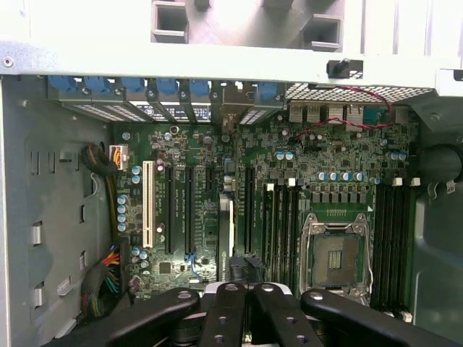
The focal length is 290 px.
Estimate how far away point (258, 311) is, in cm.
9.8
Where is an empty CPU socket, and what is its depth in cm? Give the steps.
Position in the image: (336, 256)
Opposite edges: (301, 252), (368, 253)
Size in the image = √((368 - 301)² + (253 - 252)²) = 67 px
Physical size ≈ 7.6 cm
Distance from the camera = focal length × physical size / size in the image = 290 × 7.6 / 67 = 32.9 cm
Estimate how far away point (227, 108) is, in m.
0.193
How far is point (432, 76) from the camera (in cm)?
15.1
